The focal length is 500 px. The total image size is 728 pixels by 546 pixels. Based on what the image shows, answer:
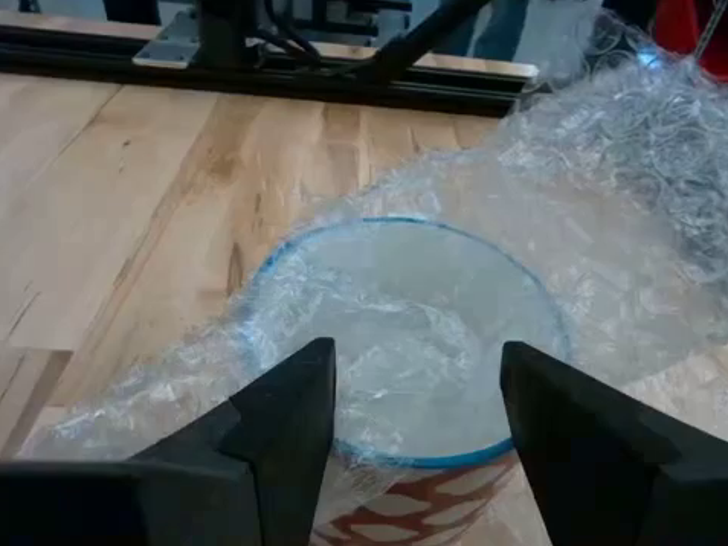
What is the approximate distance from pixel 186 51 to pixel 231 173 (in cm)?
20.7

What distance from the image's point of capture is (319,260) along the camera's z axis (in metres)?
0.129

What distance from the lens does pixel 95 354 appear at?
0.757ft

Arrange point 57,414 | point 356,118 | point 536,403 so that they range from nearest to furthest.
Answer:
point 536,403
point 57,414
point 356,118

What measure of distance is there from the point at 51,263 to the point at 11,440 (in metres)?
0.108

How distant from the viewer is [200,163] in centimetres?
35.8

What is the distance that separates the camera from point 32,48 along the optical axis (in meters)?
0.474

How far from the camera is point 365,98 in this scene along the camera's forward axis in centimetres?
46.5

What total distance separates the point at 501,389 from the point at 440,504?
1.11 inches

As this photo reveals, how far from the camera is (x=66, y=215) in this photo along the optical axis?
0.994 feet

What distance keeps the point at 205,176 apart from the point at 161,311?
12.9cm

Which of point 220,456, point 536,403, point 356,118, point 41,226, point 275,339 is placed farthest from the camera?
point 356,118

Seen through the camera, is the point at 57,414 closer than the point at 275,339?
No

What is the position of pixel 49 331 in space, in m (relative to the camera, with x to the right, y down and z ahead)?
(-0.150, 0.028, 0.238)

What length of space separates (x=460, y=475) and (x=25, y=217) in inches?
12.08

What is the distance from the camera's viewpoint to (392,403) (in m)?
0.105

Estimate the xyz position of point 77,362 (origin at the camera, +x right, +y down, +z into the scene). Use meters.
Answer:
(-0.130, 0.041, 0.227)

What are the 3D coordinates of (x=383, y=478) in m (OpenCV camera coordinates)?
(0.004, 0.041, 0.098)

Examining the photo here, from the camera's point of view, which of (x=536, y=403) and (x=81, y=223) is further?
(x=81, y=223)

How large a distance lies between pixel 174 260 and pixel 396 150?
200 millimetres

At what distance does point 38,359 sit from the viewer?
22.6 cm

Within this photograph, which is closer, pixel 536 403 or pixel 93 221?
pixel 536 403

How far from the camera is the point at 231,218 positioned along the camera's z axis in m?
0.314
